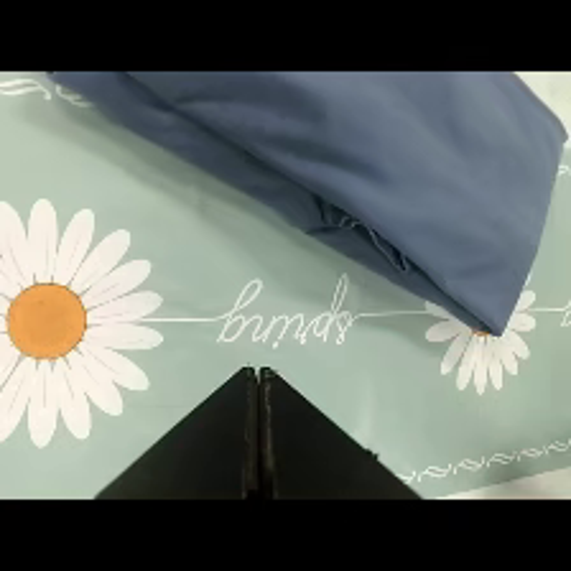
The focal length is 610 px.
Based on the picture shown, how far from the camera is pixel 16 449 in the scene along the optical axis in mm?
298

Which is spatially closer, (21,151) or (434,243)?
(21,151)

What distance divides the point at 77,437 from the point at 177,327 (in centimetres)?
7.7

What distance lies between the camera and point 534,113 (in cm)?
48.8

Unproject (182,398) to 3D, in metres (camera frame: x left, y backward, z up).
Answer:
(0.047, -0.343, -0.058)

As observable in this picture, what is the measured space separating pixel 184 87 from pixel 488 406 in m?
0.319

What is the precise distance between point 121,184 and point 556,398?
15.50 inches

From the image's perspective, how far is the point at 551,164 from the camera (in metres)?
0.496

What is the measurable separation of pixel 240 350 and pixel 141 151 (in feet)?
0.413

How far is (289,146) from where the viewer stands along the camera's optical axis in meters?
0.374

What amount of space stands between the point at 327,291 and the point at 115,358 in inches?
5.57

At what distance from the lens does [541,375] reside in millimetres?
497

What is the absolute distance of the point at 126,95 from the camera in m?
0.326

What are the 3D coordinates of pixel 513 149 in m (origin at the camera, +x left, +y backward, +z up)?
(-0.190, -0.470, 0.112)

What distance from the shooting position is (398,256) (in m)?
0.418

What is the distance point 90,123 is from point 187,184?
6.0 centimetres

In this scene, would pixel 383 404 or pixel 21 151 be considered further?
pixel 383 404

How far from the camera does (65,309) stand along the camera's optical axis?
1.017ft

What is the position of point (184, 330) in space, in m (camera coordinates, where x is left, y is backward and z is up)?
(0.046, -0.343, -0.020)

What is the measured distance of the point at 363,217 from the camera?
397mm
